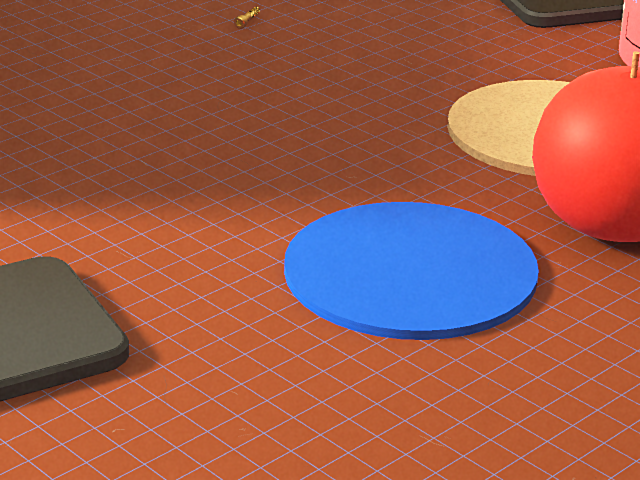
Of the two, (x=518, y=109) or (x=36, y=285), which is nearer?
(x=36, y=285)

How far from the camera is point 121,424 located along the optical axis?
1.842 feet

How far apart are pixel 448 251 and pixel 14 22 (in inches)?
12.25

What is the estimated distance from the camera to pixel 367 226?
0.67m

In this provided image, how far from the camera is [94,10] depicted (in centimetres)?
87.6

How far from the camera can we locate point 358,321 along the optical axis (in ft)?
2.01

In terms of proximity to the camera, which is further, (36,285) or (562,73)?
(562,73)

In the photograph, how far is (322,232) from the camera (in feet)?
2.19

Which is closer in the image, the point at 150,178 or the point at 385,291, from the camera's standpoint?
the point at 385,291

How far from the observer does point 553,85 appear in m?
0.79

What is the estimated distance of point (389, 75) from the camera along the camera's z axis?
0.81 metres

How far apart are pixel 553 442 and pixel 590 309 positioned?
0.09 m

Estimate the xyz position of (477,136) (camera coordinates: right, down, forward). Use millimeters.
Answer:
(69, -46, 746)

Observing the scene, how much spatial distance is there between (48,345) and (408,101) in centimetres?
26.1

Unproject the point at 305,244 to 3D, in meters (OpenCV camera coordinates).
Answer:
(-0.006, 0.002, 0.660)

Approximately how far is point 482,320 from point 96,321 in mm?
139

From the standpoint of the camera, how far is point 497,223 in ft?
2.22
